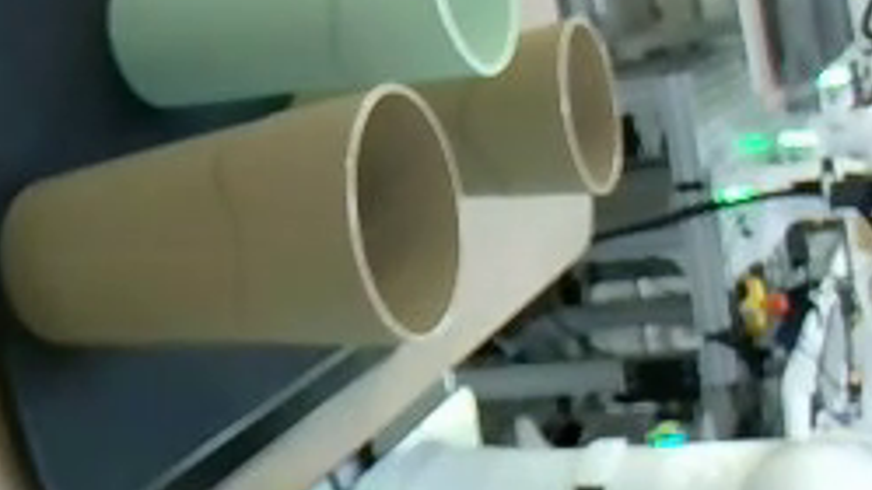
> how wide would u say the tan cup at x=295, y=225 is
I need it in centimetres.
Looks like 7.0 cm.
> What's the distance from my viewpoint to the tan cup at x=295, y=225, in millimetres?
About 395 mm from the camera.
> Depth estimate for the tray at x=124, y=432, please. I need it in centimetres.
I'd say 53.5 cm.
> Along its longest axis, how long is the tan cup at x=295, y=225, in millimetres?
Around 167 mm long.
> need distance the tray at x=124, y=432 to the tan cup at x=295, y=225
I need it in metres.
Best guess: 0.171 m.
